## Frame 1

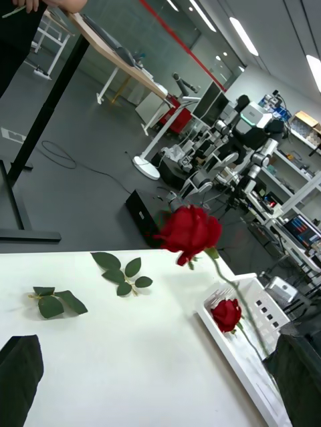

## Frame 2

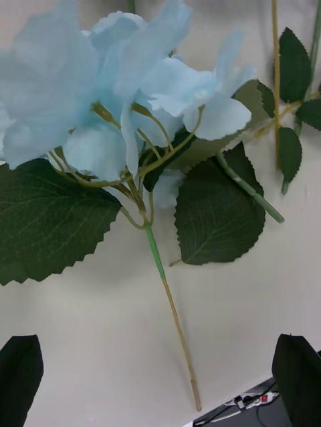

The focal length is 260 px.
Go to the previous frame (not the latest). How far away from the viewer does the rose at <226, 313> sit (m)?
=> 0.68 m or so.
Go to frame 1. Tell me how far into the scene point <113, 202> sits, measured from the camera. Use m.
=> Its depth is about 2.48 m.
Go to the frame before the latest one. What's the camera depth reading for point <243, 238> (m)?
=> The camera is 4.19 m from point <243, 238>.
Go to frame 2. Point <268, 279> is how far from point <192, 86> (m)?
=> Around 0.20 m, point to point.
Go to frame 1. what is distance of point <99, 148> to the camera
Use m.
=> Close to 3.20 m.
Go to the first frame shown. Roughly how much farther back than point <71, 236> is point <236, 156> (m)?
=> By about 0.45 m.
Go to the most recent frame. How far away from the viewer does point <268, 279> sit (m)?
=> It's roughly 0.24 m from the lens.
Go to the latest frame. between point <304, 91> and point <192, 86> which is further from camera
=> It would be point <304, 91>.
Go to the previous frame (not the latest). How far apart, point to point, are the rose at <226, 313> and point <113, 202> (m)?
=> They're about 1.93 m apart.
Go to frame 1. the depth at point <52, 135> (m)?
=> Somewhere near 2.67 m.
